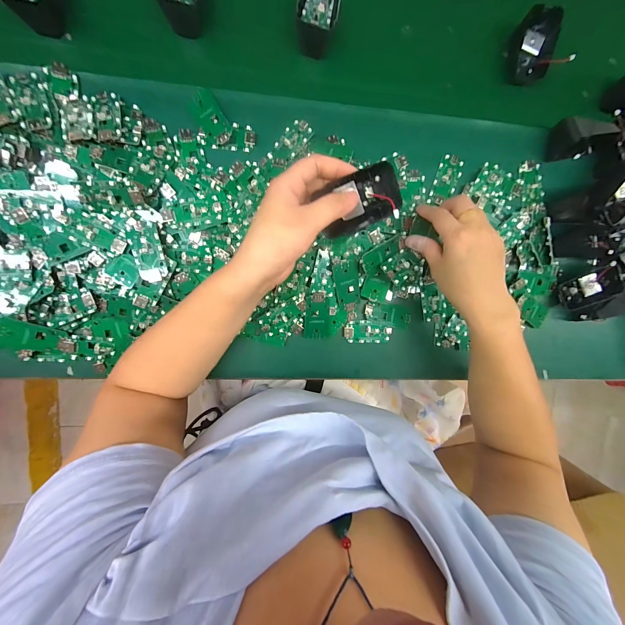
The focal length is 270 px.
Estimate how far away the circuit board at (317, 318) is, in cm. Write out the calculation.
Endpoints: (318, 292), (315, 338)
Physical size ≈ 5.8 cm
Size in pixels = √((318 - 315)² + (338 - 292)²) = 46 px
Depth = focal length · physical size / size in pixels = 270 · 5.8 / 46 = 34.0 cm
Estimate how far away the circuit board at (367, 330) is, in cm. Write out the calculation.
Endpoints: (342, 331), (392, 331)
Physical size ≈ 6.6 cm
Size in pixels = 392 - 342 = 50 px
Depth = focal length · physical size / size in pixels = 270 · 6.6 / 50 = 35.6 cm
